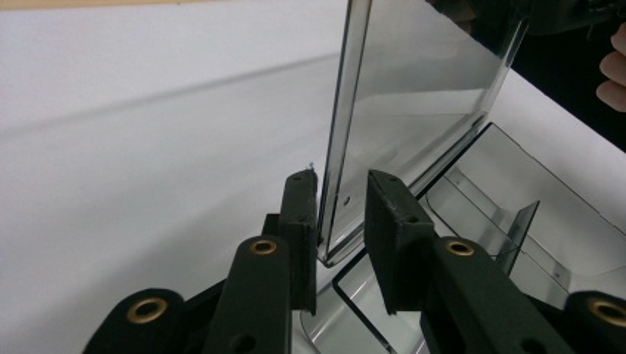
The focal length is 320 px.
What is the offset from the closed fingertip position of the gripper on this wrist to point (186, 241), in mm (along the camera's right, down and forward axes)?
(-65, 21, 27)

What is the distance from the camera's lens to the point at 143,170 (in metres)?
0.153

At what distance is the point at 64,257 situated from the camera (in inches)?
4.73

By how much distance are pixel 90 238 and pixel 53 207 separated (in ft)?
0.067

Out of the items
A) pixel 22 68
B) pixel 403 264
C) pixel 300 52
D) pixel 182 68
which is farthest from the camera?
pixel 300 52

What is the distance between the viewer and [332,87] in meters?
0.255

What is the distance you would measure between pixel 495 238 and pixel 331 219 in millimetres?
174

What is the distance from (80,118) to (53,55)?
0.049 meters

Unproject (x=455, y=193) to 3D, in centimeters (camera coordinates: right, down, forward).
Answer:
(10.3, 1.2, 23.1)

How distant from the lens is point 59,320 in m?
0.109

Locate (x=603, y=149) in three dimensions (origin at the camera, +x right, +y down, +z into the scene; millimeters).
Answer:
(364, -35, 399)

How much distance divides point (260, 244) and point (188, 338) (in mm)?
23

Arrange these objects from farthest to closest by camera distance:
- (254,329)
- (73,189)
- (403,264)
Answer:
(73,189), (403,264), (254,329)

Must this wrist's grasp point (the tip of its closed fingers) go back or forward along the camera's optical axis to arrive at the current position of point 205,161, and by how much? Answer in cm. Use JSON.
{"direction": "forward", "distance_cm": 5.6}

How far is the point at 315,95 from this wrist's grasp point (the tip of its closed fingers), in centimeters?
14.5

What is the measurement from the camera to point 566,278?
0.224 meters

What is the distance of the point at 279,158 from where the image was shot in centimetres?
19.0

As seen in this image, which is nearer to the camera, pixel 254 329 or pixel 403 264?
pixel 254 329

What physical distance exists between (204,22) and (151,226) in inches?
6.85

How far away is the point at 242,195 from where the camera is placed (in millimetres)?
165

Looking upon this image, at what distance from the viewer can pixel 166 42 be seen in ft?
0.701

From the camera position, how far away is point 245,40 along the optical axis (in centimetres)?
24.9

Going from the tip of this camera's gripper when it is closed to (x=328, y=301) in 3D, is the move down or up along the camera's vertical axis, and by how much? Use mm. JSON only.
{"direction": "down", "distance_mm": 50}

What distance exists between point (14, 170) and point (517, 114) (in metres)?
0.433

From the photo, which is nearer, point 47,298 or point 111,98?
point 47,298

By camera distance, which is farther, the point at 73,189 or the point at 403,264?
the point at 73,189

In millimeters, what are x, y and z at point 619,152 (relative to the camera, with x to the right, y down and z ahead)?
(397, -32, 413)
